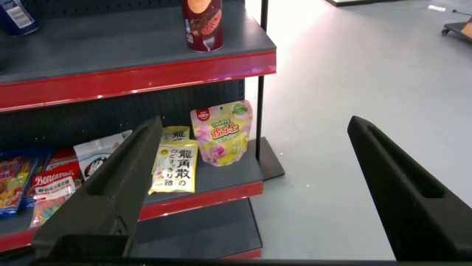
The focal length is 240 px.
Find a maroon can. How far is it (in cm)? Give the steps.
Location: (202, 10)
Edge pixels: (185, 26), (221, 24)
Apparent size = √((221 - 185)² + (26 - 24)²) = 36 px
True size ≈ 6.0 cm
Depth = focal length · true size / apparent size = 240 · 6.0 / 36 = 40.0 cm
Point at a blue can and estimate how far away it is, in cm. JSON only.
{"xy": [18, 24], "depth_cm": 48.0}
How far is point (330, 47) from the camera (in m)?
2.573
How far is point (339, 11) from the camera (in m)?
3.279
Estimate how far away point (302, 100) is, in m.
1.982
